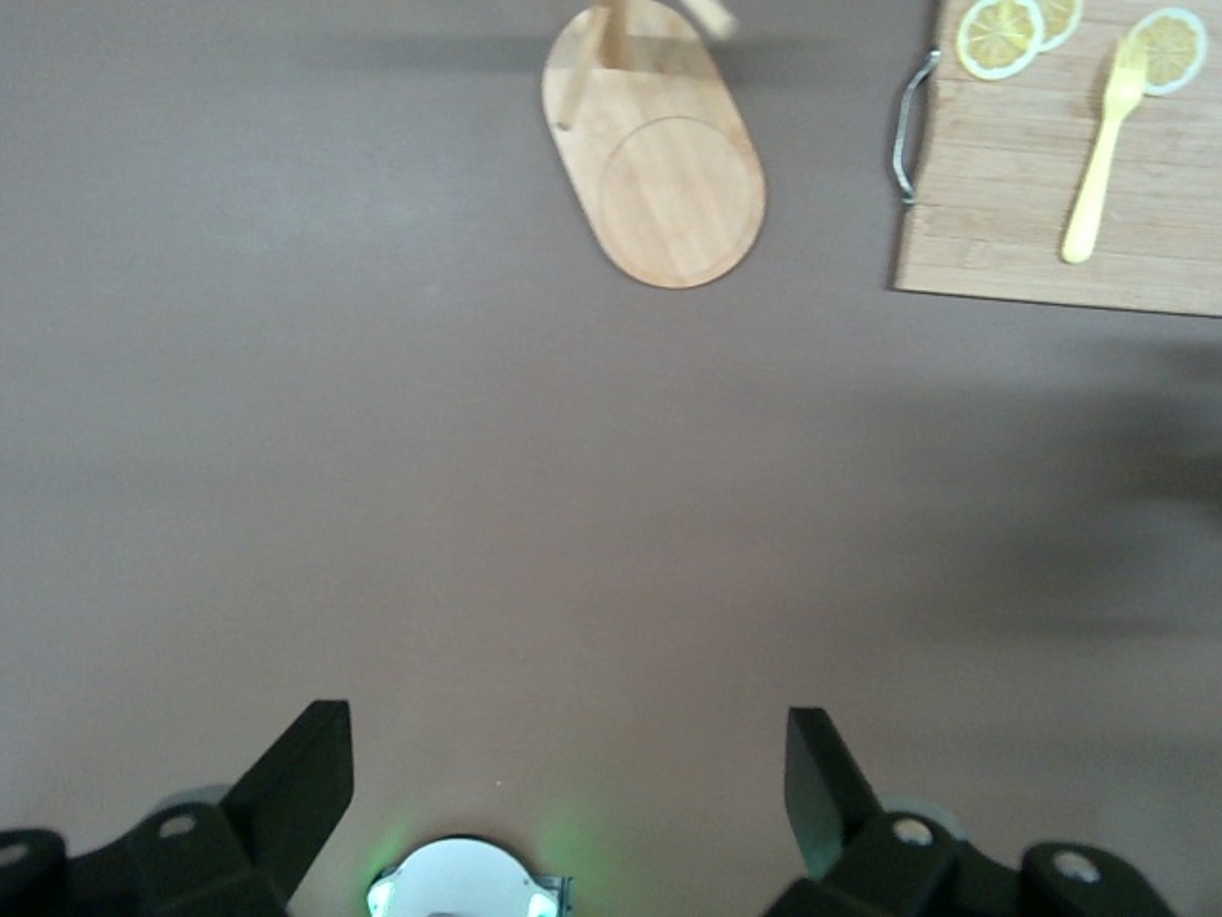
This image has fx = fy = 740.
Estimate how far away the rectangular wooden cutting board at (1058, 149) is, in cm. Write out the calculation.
True size ~ 18.5 cm
Opposite edges: (1058, 48), (1058, 302)
Size in pixels = 302 - 48 = 254 px
Distance from the camera = focal length * true size / size in pixels = 740 * 18.5 / 254 = 53.9 cm
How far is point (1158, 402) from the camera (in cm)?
62.1
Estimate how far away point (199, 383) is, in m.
0.628
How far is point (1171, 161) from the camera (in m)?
0.560
